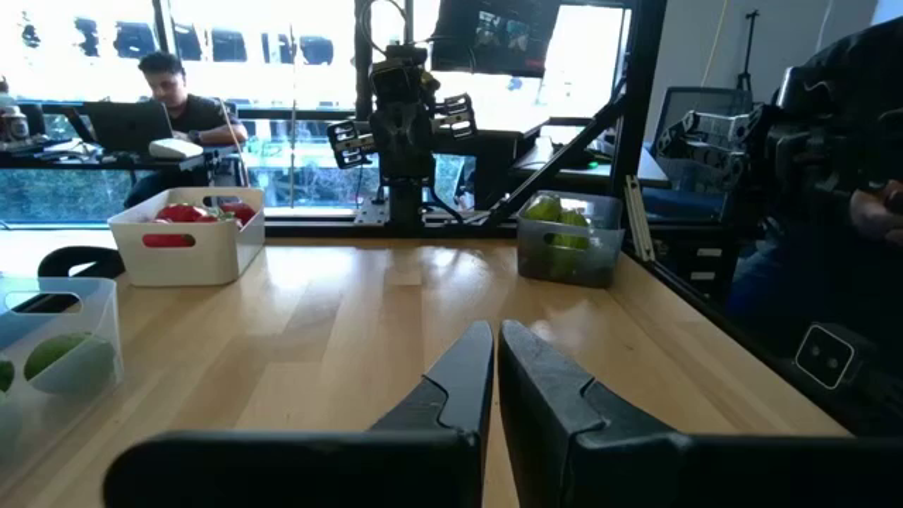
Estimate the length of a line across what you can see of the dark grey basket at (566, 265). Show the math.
Physical size ≈ 13.0 cm
Opposite edges: (519, 233), (621, 244)
Size in pixels = sqrt((621 - 519)^2 + (244 - 233)^2) = 103 px
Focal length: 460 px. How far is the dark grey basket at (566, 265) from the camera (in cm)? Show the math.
Depth = focal length * physical size / size in pixels = 460 * 13.0 / 103 = 58.1 cm
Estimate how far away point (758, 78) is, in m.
3.303
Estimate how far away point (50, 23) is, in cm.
297.2
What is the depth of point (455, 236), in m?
0.788
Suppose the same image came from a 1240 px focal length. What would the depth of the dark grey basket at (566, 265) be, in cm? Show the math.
Depth = focal length * physical size / size in pixels = 1240 * 13.0 / 103 = 156.5 cm
